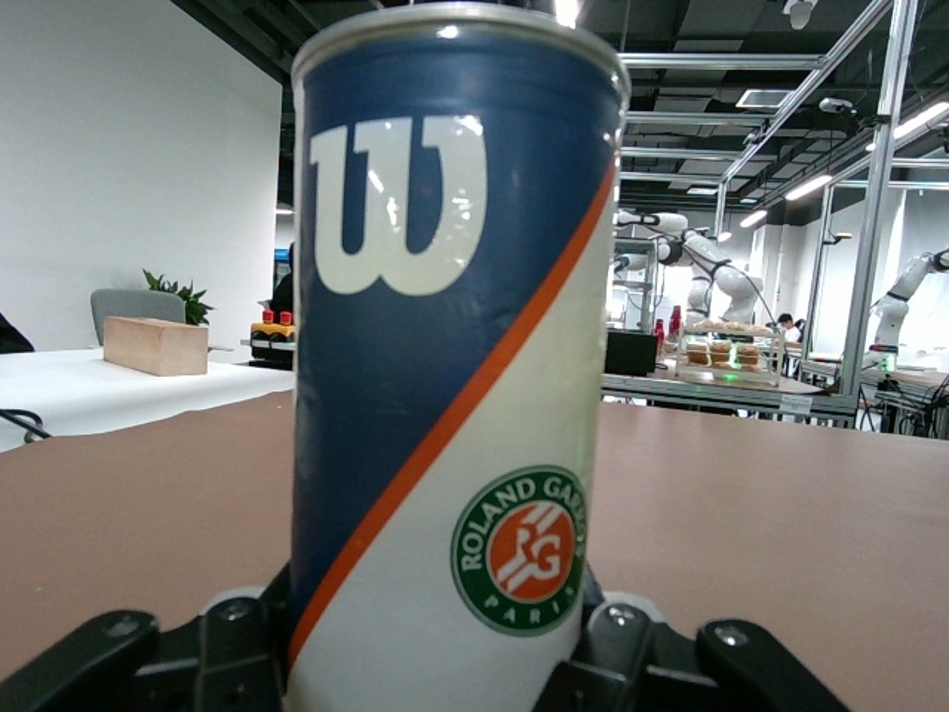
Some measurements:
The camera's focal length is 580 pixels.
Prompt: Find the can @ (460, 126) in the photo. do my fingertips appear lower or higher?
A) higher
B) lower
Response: B

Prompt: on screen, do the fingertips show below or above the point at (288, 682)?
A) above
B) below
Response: A

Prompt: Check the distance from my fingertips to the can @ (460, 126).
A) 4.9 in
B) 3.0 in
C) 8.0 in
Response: A

